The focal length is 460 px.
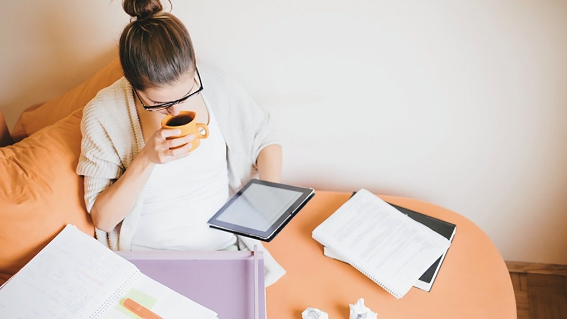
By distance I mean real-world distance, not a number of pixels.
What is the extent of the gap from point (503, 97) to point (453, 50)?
0.70ft

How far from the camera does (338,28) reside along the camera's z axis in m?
1.31

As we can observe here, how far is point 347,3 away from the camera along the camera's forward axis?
1.27 metres

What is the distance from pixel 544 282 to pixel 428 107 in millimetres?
857

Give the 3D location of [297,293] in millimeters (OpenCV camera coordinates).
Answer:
(37, 346, 1189)

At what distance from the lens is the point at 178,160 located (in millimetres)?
1193

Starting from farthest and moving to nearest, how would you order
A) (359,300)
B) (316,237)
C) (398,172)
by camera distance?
(398,172) > (316,237) > (359,300)

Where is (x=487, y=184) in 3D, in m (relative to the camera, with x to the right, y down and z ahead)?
(0.69, 0.08, 1.54)

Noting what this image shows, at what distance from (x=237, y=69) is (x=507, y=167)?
36.5 inches

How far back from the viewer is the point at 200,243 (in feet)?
4.18

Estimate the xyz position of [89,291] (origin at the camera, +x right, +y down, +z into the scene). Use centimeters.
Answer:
(-42, 28, 99)

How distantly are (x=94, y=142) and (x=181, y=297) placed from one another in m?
0.44

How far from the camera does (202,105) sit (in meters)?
1.26

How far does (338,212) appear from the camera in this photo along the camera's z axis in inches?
53.1

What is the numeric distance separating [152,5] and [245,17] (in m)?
0.37

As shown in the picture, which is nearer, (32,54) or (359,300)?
(359,300)

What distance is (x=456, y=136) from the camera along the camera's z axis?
1.45 metres

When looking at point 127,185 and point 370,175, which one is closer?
point 127,185

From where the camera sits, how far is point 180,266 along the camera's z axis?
1.11 m

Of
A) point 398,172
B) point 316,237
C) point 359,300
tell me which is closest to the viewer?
point 359,300

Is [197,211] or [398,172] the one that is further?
[398,172]

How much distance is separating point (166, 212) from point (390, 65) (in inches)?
30.0

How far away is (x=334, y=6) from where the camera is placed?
4.20 ft
